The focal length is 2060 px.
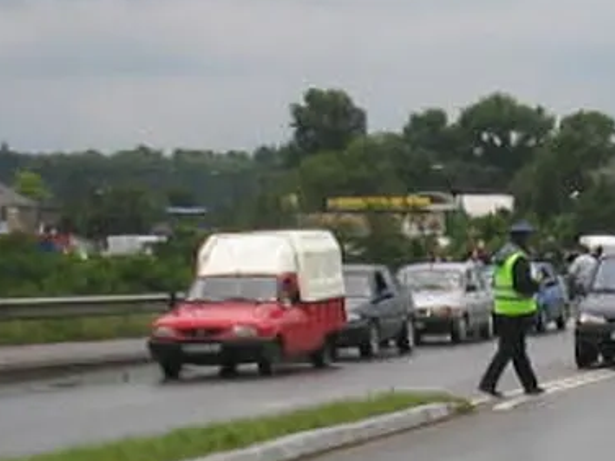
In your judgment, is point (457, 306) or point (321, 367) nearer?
point (321, 367)

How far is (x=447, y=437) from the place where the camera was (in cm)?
1825

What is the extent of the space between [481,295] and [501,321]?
20354 millimetres

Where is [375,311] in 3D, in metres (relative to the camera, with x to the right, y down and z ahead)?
(1.15, 1.37, 35.12)

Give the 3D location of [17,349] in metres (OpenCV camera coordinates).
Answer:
(-4.52, 1.85, 33.16)

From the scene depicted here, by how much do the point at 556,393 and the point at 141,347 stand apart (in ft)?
40.4

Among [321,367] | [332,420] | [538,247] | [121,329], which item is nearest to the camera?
[332,420]

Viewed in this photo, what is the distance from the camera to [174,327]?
2897 centimetres

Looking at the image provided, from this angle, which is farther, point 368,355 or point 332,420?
point 368,355

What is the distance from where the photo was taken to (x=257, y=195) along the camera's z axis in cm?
7711

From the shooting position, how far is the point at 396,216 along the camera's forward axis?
70.4m

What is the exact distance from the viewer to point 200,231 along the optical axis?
5686 centimetres

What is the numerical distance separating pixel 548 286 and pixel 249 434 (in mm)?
31222

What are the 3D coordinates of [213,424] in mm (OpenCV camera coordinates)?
(-774, 1614, 17477)

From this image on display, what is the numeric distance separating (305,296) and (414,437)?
41.5ft

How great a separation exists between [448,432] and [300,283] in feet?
39.9

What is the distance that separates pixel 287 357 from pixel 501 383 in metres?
5.59

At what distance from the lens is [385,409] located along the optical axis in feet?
62.5

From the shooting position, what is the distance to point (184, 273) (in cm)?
4665

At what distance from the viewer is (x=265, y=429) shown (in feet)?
55.4

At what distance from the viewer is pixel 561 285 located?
49.1 metres

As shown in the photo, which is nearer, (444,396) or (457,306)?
(444,396)

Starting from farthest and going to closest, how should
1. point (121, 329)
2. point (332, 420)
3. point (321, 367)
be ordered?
point (121, 329)
point (321, 367)
point (332, 420)
